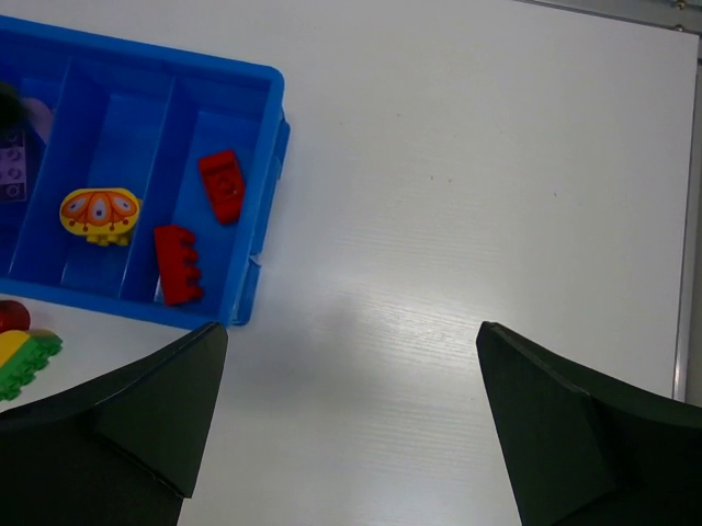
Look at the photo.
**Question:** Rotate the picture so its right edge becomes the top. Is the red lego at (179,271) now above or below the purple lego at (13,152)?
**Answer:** above

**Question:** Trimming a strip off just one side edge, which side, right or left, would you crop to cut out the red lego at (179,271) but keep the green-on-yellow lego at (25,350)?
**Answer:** right

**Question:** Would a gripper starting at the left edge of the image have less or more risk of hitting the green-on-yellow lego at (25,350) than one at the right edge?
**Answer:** more

